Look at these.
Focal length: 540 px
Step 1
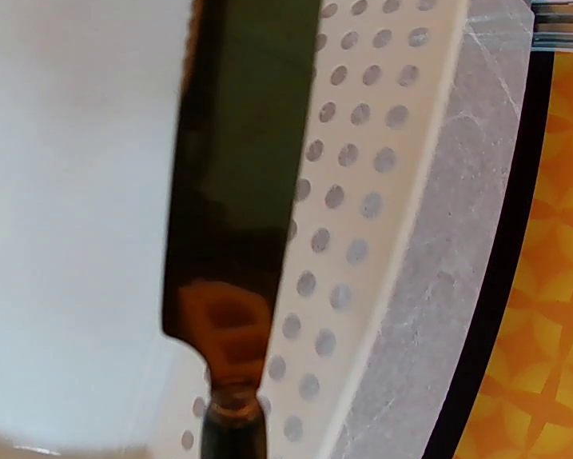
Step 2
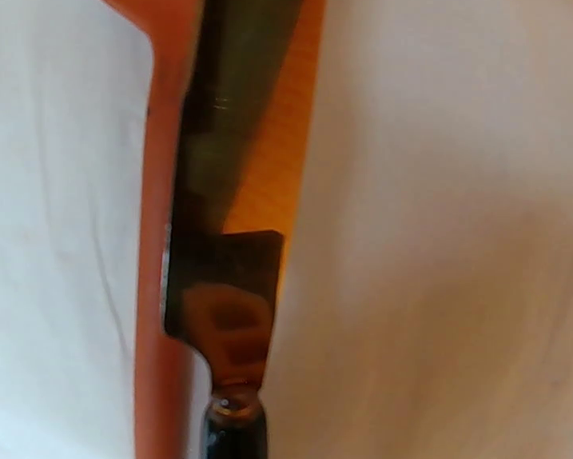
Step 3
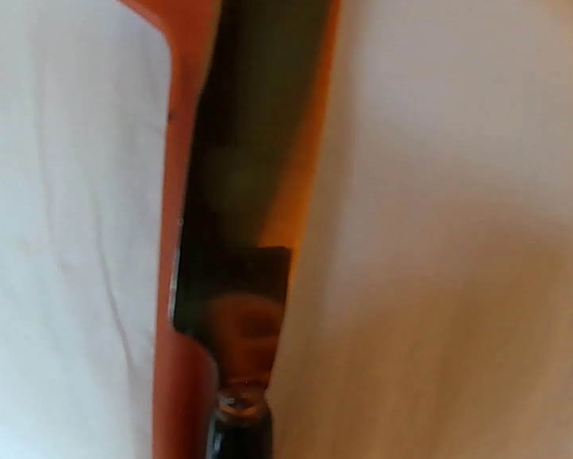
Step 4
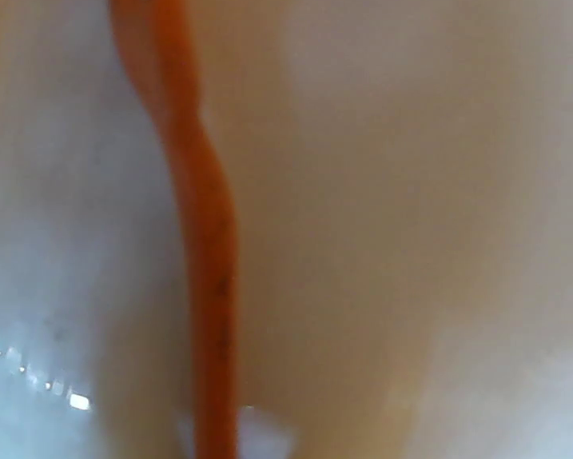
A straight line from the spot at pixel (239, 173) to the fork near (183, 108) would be 1.0 cm long.
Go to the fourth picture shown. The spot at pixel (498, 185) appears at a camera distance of 6.9 cm.
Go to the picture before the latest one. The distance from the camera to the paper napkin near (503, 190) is 7.9 cm.
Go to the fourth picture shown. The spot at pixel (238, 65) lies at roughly 6.0 cm from the camera.
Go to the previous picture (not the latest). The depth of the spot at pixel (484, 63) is 7.5 cm.
